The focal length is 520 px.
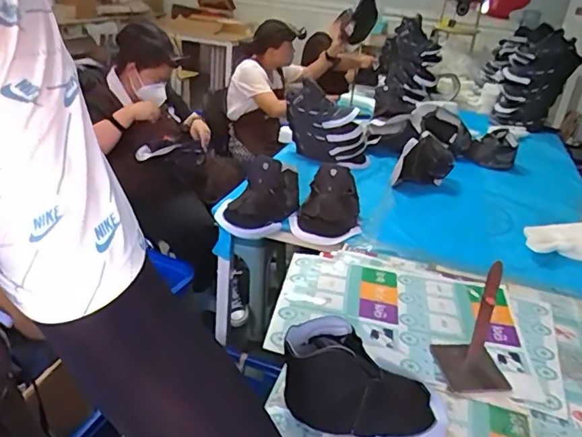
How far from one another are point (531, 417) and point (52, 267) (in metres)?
0.901

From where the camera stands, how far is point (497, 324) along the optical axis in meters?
1.141

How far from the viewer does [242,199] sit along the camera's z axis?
1.489 meters

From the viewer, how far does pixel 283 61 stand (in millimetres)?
2867

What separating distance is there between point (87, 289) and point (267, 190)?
118.6cm

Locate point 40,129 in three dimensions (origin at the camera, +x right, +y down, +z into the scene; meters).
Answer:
(-0.141, -0.050, 0.293)

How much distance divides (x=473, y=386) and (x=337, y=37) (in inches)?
88.92

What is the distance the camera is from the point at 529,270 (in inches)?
54.58

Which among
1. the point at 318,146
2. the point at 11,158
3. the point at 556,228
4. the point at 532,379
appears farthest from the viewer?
the point at 318,146

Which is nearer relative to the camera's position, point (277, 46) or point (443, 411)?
point (443, 411)

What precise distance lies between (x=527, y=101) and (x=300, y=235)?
1.694 meters

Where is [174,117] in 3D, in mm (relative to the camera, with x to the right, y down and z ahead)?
(-491, -429, 2191)

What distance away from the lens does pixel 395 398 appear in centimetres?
88.8

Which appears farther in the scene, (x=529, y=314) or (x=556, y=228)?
(x=556, y=228)

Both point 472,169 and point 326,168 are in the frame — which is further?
point 472,169

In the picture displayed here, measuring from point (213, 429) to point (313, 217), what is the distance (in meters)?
1.110

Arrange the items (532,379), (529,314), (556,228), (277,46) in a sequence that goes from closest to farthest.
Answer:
(532,379) → (529,314) → (556,228) → (277,46)

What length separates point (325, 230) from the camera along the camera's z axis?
145.0cm

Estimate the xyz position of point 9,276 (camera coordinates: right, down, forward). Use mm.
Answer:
(-169, 35, 311)

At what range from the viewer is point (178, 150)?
2132mm

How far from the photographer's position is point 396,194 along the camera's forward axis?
69.60 inches

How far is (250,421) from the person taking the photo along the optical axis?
0.393 meters
